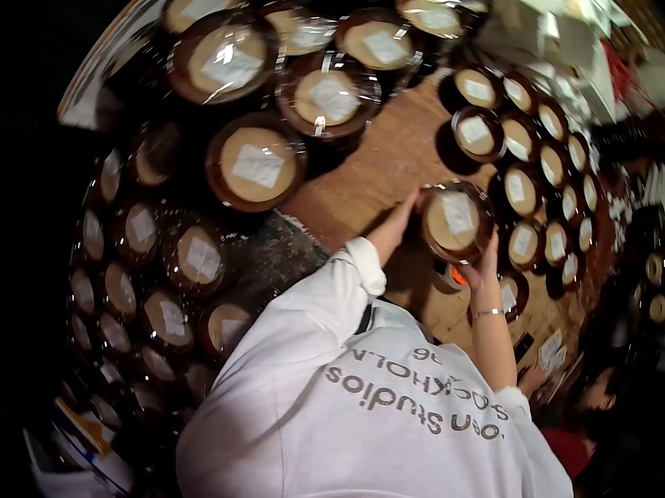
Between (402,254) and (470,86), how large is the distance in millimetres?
478

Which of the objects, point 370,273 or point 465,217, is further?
point 465,217

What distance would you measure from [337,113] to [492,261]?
357 mm

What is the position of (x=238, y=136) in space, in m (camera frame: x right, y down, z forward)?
(-0.142, -0.169, 0.339)

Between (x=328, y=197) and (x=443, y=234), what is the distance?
0.892 ft

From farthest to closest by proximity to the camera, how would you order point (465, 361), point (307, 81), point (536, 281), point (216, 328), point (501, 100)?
point (536, 281), point (501, 100), point (216, 328), point (307, 81), point (465, 361)

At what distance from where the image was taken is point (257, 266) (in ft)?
1.869

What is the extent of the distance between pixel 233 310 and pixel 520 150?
75.3 cm

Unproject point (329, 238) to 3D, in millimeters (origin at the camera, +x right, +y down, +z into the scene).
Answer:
(-7, -25, 588)

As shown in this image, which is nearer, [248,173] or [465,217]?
[248,173]

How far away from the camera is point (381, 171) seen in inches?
22.62

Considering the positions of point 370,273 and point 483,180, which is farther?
point 483,180

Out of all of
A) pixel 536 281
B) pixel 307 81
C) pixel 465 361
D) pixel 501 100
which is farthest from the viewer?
pixel 536 281

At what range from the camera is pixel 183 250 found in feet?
1.333

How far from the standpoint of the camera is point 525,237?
53.2 centimetres

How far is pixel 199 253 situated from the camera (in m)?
0.406

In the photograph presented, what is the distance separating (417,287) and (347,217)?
24.3cm

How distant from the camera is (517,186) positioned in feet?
1.726

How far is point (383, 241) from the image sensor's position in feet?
1.394

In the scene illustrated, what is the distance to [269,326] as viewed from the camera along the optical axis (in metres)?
0.253

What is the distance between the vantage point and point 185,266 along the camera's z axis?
40.5 cm

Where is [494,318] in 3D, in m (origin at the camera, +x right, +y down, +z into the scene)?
(0.268, 0.117, 0.351)

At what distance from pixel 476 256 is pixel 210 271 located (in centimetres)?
47.4
